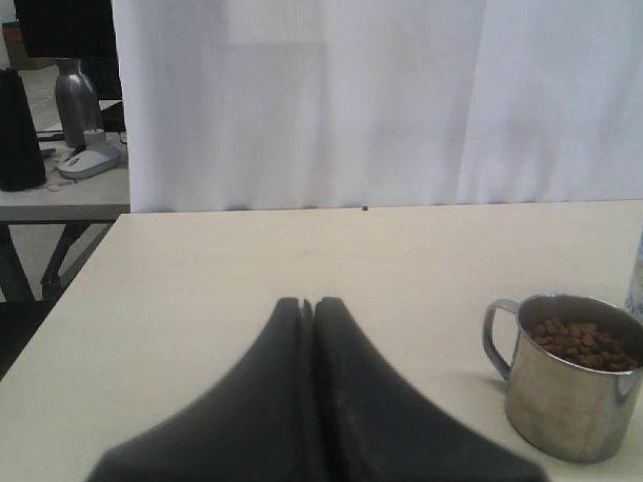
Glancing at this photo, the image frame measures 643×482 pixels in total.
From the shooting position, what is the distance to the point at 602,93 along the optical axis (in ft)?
2.227

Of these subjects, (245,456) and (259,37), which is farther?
(259,37)

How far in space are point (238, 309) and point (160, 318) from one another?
0.073 m

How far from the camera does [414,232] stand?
2.164 feet

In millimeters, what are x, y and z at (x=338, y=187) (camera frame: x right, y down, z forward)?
(23, -74, 716)

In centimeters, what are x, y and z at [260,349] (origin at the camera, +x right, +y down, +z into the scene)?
(-1.0, 1.9, 9.0)

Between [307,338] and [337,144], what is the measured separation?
606mm

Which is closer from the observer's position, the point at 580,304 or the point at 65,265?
the point at 580,304

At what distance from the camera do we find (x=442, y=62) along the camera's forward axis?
644 mm

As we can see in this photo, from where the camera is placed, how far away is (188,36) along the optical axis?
1.998ft

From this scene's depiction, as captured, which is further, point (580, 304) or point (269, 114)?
point (269, 114)

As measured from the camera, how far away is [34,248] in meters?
1.297

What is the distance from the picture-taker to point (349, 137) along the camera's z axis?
0.682 meters

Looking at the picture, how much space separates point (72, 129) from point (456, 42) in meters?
0.800

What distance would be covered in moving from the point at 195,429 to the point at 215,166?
0.650 m

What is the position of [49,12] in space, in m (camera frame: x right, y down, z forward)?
(-0.481, -0.405, 0.907)

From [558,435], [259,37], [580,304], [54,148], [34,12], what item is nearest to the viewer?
[558,435]

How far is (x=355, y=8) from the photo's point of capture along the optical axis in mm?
606

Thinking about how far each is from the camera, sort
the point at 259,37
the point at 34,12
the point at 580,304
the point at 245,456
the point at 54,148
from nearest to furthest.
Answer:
the point at 245,456, the point at 580,304, the point at 259,37, the point at 34,12, the point at 54,148

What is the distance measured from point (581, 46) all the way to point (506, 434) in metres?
0.507

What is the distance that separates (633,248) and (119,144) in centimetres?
95.0

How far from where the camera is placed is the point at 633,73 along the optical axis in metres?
0.669

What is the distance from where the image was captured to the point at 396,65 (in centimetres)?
64.1
